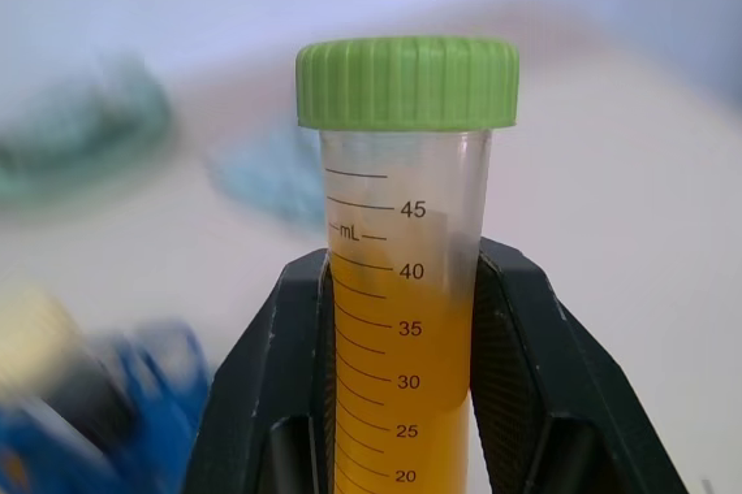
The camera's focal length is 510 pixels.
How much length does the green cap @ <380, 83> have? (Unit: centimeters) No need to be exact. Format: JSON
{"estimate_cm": 3}

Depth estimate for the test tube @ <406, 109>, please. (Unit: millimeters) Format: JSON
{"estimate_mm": 67}

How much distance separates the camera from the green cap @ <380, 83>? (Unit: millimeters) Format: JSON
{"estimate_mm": 67}

